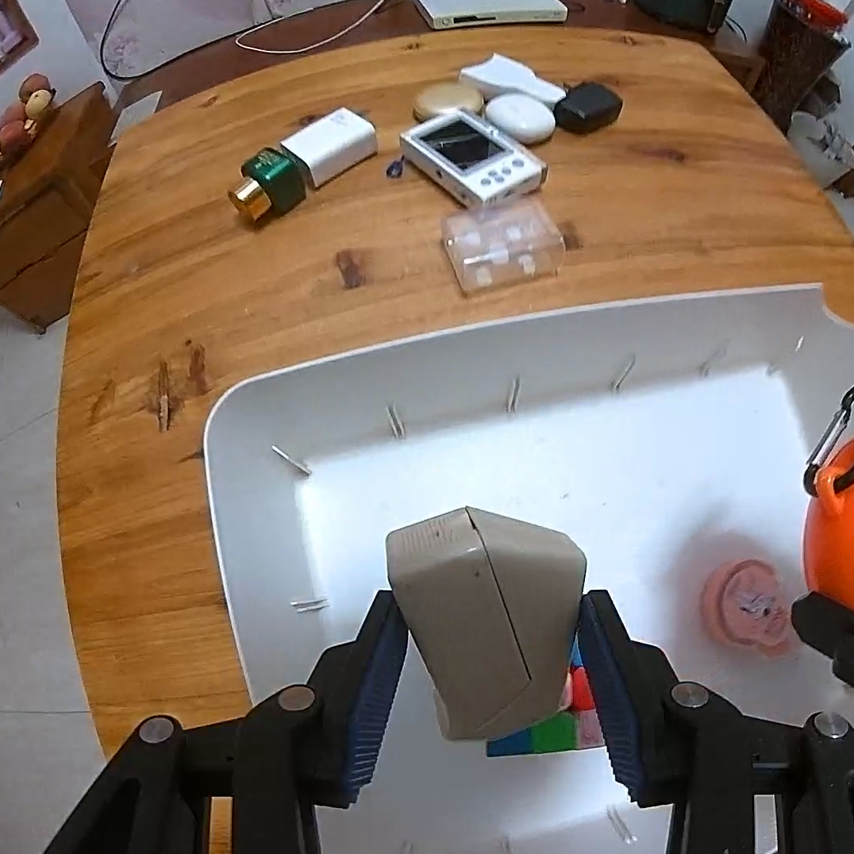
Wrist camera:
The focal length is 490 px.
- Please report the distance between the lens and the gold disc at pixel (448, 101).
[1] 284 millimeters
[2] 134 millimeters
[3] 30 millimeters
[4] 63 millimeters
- 1
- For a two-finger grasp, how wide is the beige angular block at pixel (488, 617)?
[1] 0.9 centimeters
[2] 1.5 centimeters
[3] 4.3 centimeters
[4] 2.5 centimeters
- 3
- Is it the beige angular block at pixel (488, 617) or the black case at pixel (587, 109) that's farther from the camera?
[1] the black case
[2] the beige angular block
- 1
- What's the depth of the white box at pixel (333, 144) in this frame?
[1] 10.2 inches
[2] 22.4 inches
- 1
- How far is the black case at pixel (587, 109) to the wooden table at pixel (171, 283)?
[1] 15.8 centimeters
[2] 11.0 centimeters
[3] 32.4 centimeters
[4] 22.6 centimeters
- 3
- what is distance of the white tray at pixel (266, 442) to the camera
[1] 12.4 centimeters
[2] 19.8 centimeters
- 2
